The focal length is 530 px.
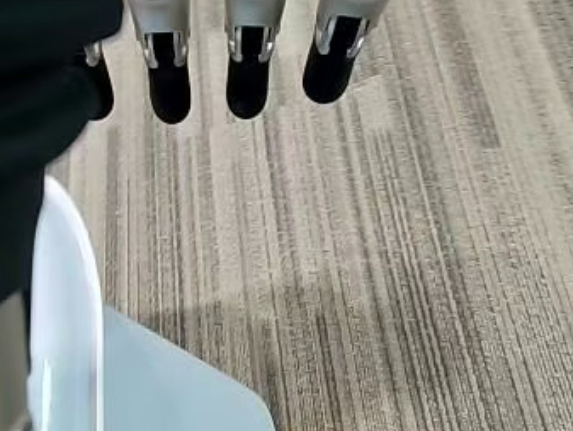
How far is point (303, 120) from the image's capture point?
680 millimetres

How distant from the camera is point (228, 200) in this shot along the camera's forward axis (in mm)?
667

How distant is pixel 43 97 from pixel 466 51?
2.218ft

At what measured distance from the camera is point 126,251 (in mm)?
685

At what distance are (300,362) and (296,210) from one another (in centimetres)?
17.2

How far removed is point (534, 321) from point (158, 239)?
1.396ft

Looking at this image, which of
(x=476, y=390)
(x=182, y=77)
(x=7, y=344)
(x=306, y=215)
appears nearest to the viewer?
(x=7, y=344)

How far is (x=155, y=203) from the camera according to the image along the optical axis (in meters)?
0.697

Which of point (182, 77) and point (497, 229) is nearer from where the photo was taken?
point (182, 77)

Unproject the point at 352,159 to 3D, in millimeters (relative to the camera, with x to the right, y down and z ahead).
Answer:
(77, -67, 645)

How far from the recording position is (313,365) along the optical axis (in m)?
0.573

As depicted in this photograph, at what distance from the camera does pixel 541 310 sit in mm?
552

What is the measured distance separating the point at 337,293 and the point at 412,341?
88mm

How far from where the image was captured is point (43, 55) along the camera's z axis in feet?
0.177

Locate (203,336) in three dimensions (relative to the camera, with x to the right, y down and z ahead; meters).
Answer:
(-0.097, 0.139, 0.614)

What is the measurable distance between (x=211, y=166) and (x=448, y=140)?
11.26 inches

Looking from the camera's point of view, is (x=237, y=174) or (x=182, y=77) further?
(x=237, y=174)

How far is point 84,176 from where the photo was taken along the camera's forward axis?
753 millimetres

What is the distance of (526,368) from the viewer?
537 millimetres

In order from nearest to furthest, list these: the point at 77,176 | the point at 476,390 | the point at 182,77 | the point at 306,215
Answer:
the point at 182,77 → the point at 476,390 → the point at 306,215 → the point at 77,176

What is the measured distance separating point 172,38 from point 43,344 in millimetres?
96

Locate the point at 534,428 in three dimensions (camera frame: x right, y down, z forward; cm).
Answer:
(22.2, 19.2, 52.1)
